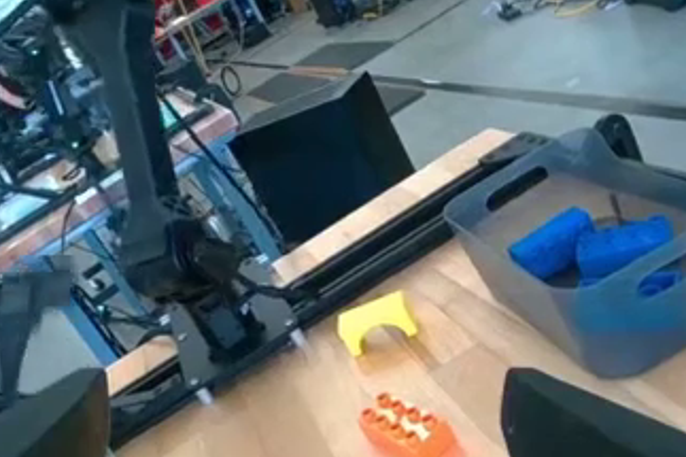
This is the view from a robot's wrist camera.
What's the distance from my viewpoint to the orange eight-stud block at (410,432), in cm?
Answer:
Approx. 45.9 cm
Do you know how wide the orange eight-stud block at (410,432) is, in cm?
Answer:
Approx. 3.7 cm
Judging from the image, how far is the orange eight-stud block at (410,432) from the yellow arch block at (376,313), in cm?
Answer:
Approx. 15.4 cm
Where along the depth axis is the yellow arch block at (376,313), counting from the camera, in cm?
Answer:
Approx. 59.5 cm
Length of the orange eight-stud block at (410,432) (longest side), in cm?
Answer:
Approx. 6.4 cm
